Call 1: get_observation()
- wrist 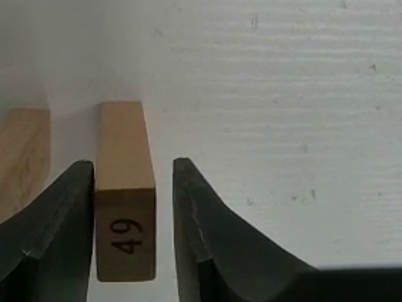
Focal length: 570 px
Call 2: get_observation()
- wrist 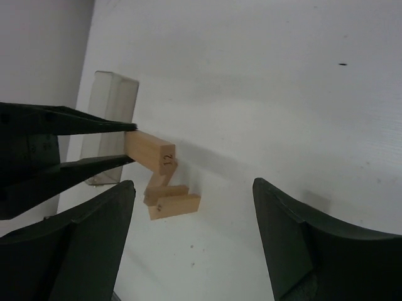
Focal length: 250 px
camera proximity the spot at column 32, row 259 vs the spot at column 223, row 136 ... the spot at column 32, row 259
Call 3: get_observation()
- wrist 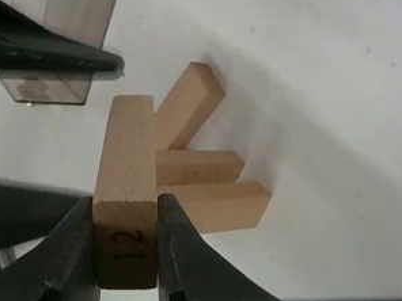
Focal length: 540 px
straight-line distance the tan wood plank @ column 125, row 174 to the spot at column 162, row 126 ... 24.1 cm
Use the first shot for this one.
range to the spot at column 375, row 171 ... 21.4 cm
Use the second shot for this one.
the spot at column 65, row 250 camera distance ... 7.5 cm
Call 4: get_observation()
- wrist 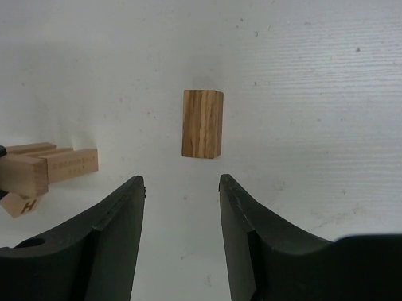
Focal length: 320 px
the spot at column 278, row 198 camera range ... 29.1 cm
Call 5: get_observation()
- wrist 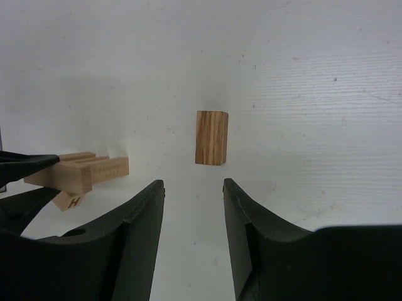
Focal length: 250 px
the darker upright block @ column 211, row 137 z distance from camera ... 27.4 cm
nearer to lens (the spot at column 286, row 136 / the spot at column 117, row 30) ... the spot at column 286, row 136
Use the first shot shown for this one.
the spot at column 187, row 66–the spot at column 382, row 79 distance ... 6.9 cm
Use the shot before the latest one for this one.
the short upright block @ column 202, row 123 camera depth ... 27.4 cm
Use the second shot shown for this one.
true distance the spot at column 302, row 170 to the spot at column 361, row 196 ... 6.3 cm
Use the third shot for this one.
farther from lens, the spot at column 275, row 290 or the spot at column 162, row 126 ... the spot at column 162, row 126
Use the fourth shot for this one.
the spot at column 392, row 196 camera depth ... 26.3 cm
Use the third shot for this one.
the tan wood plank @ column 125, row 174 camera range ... 13.4 cm
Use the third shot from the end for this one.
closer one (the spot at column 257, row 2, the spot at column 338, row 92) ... the spot at column 338, row 92
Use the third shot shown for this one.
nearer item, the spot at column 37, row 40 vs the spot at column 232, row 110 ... the spot at column 37, row 40
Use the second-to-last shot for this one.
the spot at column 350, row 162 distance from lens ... 26.9 cm
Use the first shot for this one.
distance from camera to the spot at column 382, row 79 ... 20.2 cm
